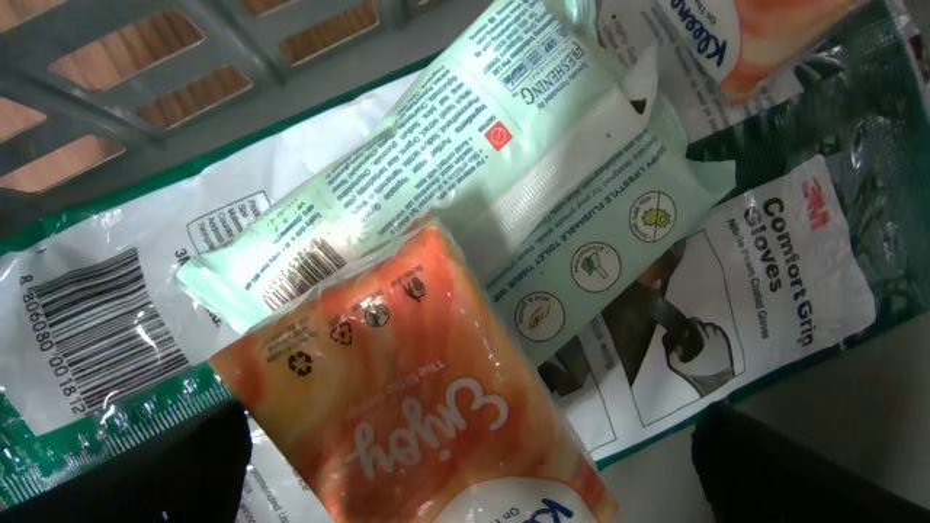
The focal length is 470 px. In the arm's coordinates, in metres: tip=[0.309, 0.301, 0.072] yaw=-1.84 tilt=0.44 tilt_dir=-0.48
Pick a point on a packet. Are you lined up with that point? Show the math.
Packet: pixel (382, 379)
Going straight down, the gripper lands at: (463, 428)
Error right in the picture: about -0.016 m
Error up in the picture: about 0.012 m
Picture right, in the arm's axes = (cos(yaw), sin(yaw)) = (cos(-1.84), sin(-1.84)) = (-0.266, -0.964)
Picture up, in the arm's axes = (-sin(yaw), cos(yaw)) = (0.964, -0.266)
Move = error right * picture right + error up * picture up = -0.016 * (-0.266, -0.964) + 0.012 * (0.964, -0.266) = (0.016, 0.012) m
Goal = tip + move = (0.309, 0.301) + (0.016, 0.012) = (0.325, 0.313) m
Length of the move = sqrt(0.016^2 + 0.012^2) = 0.02000 m
Lined up (within 0.02 m)? 0.02000 >= 0.02, so no
